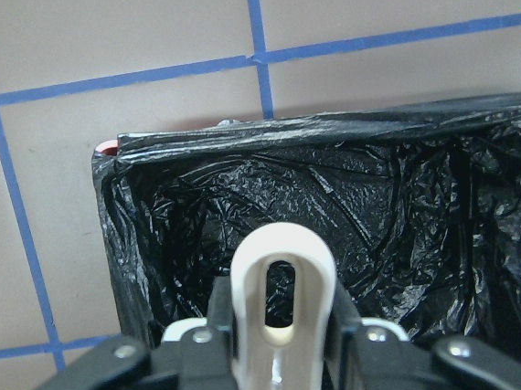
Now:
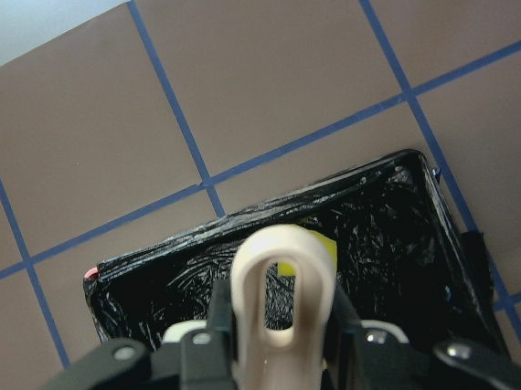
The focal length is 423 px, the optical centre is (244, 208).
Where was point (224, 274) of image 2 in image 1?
[253, 182]
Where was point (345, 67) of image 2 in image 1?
out of view
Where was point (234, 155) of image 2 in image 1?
[304, 31]
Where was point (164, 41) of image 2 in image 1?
out of view
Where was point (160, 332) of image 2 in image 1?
[161, 232]
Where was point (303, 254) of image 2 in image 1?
moved
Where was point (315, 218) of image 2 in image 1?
[383, 144]
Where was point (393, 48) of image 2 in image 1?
out of view
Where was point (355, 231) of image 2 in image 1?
[423, 167]
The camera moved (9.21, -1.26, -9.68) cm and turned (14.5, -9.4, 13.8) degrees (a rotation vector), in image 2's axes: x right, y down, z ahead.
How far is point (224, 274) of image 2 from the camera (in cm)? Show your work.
In image 1: (253, 182)
Lens distortion: small
Corrected for the turn = (253, 182) rotated by (-14.5, 9.4, -13.8) degrees = (330, 280)
Parallax in x = 330 − 224 = 106 px
Pixels from centre = 330 − 244 = 86 px
Depth = (focal length × move right − pixels from centre × move ahead) ÷ parallax = (423 × 9.21 − 86 × (-9.68)) ÷ 106 = (3895.83 − (-832.48)) ÷ 106 = 4728.31 ÷ 106 = 44.6 cm
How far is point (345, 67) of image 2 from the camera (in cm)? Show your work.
In image 1: out of view, so can't triangulate
Estimated depth ≈ 44.7 cm
